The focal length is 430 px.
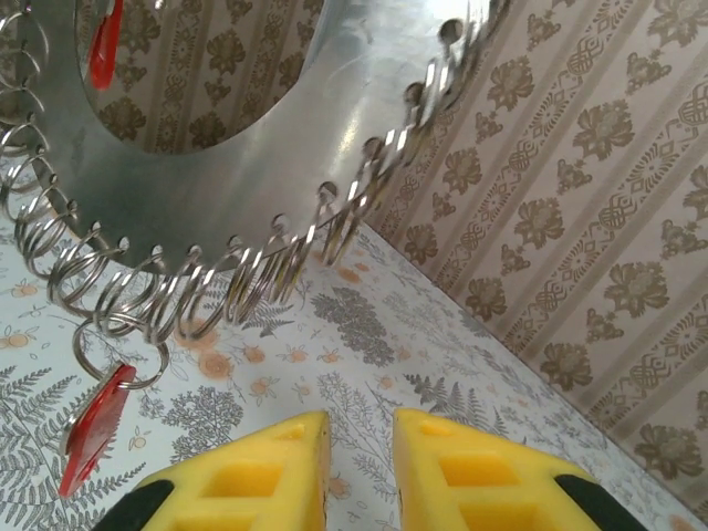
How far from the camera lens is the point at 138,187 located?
99 millimetres

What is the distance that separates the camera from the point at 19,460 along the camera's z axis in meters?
0.26

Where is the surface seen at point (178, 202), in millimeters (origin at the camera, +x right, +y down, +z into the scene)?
(-39, -14, 94)

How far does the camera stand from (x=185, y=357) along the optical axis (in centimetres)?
36.9

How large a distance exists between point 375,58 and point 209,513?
76 mm

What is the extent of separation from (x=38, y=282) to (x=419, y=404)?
37.0 centimetres

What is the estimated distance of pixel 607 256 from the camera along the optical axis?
0.53 meters

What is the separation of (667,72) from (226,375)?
0.56 meters

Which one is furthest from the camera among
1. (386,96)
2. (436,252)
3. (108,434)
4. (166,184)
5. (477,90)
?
(436,252)

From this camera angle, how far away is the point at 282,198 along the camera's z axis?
82mm

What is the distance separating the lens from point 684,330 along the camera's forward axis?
0.49 meters

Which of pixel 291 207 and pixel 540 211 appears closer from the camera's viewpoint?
pixel 291 207

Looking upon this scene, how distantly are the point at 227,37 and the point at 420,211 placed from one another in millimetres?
421

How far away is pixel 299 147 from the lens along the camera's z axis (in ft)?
0.27

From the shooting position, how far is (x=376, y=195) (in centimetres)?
7.4

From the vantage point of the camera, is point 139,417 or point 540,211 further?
point 540,211

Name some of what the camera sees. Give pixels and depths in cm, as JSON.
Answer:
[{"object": "flat red plastic tag", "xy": [94, 425], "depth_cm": 10.7}]

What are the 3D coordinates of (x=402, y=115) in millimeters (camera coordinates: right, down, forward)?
(8, -25, 73)
